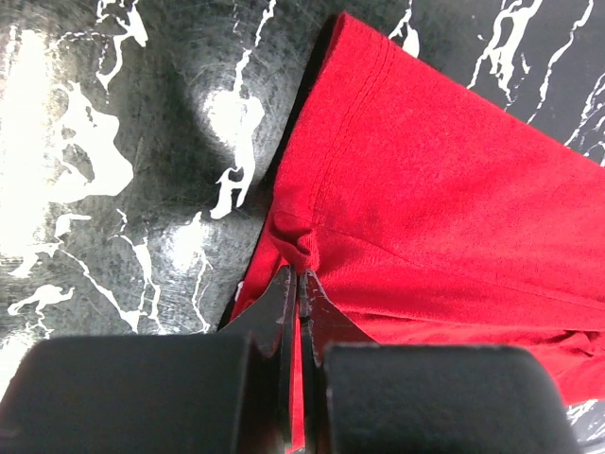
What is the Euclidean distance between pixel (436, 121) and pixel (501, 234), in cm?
roughly 10.0 centimetres
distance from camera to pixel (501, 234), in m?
roughly 0.229 metres
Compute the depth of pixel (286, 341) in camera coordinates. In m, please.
roughly 0.079 metres
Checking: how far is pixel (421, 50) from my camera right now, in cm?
roughly 15.7 centimetres
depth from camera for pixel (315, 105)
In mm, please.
roughly 149 millimetres
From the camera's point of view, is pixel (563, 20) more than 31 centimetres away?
no
